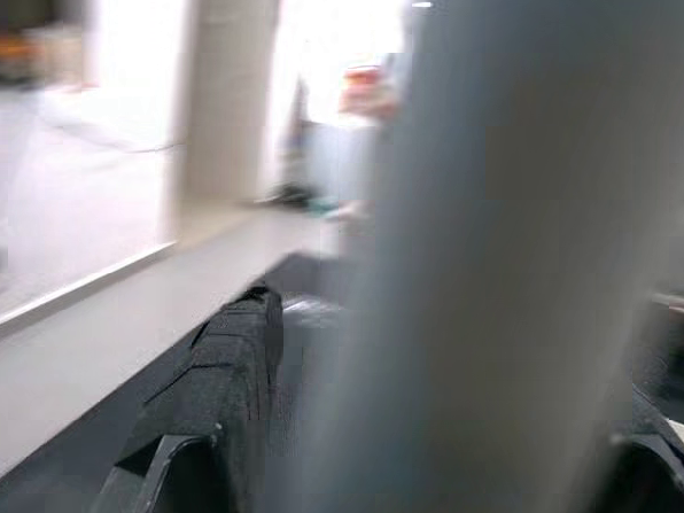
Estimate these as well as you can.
How far does the camera sit from pixel (257,402)? Tell me briefly.
Answer: Around 3.1 inches.
How much depth separates pixel (574,1) from pixel (256,359)? Tell me briefly.
Answer: The gap is 1.3 inches.
I'm trying to figure out if pixel (266,355) or pixel (630,419) is closer to the camera. Which? Tell me briefly.
Answer: Going with pixel (630,419).
Estimate the distance from the camera to pixel (235,487). Tell me briefly.
Answer: 2.6 inches.
What is the distance between pixel (630,419) and pixel (574,1), measured point to point? Tell me briefly.
Answer: I get 2.0 inches.
How far away from the viewer does pixel (217,364) sit? Tell me briefly.
Answer: 2.9 inches from the camera.
